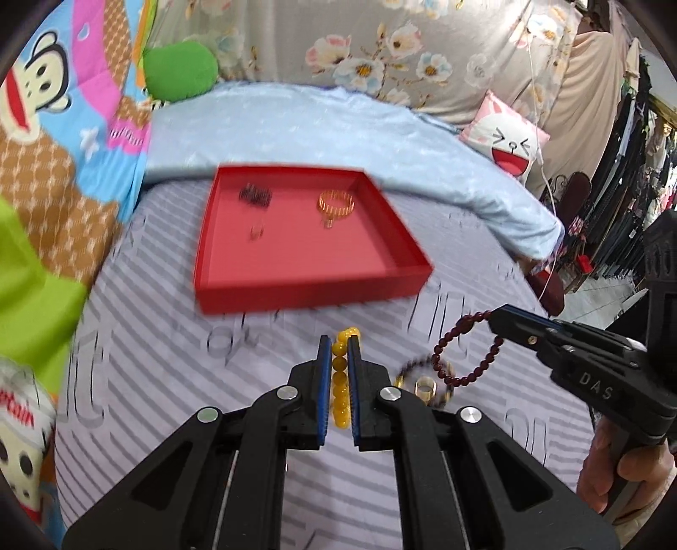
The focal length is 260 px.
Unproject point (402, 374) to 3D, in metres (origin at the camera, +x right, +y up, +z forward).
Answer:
(0.062, -0.097, 0.235)

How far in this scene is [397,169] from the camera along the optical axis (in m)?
0.496

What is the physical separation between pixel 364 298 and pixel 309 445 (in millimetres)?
212

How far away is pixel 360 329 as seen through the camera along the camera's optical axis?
0.263 m

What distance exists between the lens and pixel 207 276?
257mm

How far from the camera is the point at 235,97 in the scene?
0.696 metres

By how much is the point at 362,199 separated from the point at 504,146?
932 mm

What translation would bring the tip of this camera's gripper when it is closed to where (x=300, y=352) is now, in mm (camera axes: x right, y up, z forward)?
(-35, -37, 101)

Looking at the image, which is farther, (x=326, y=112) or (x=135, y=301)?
(x=326, y=112)

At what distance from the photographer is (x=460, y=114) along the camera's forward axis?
1.008 meters

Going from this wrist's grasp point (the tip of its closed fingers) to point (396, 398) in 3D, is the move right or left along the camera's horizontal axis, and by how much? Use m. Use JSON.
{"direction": "right", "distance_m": 0.018}

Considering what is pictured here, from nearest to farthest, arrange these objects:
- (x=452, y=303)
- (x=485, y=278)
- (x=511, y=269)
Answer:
(x=452, y=303) → (x=485, y=278) → (x=511, y=269)

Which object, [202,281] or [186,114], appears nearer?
[202,281]

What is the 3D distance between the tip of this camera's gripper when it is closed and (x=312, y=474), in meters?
0.127

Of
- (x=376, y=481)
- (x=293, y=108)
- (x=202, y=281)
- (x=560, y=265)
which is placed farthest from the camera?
(x=560, y=265)

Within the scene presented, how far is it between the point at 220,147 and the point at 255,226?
210mm

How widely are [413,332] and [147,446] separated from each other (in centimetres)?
28.6

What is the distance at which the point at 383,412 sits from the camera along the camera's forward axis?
0.237 ft

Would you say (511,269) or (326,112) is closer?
(511,269)

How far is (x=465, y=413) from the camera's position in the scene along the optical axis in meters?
0.064

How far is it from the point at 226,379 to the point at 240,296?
74 millimetres

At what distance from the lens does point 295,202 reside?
0.391 m

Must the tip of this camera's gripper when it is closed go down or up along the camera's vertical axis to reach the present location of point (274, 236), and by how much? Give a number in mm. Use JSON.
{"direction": "up", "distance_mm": 84}

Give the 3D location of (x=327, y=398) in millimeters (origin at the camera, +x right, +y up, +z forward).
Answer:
(-4, -41, 80)

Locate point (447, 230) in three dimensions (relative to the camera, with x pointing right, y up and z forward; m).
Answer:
(0.196, 0.081, 0.438)

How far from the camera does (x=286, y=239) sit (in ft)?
1.080

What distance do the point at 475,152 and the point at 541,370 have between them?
100.6 centimetres
